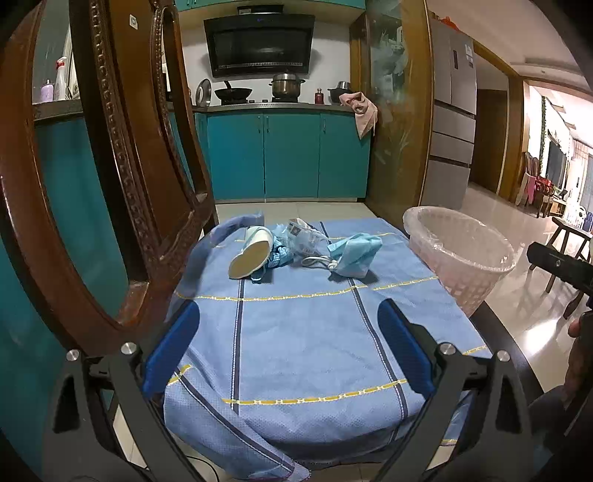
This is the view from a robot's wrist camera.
Of the spot at pixel (331, 158) and the spot at pixel (142, 124), nearest the camera position is the spot at pixel (142, 124).
The 3D distance between the spot at pixel (275, 159) and the spot at pixel (133, 315) comes to 1.6 m.
In the comparison between the spot at pixel (275, 159) and the spot at pixel (396, 226), the closer to the camera is the spot at pixel (396, 226).
The spot at pixel (322, 182) appears at a camera distance of 1.8 m.
